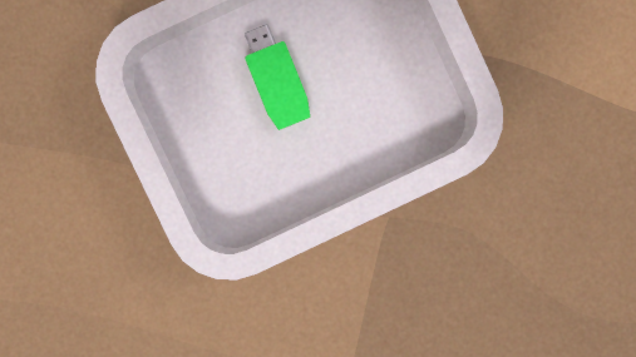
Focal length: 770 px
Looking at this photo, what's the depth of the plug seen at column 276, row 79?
0.242 m
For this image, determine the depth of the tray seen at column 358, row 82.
0.248 m
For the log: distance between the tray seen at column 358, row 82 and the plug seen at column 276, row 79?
0.027 m
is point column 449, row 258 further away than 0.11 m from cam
Yep
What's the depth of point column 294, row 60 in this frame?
0.248 m
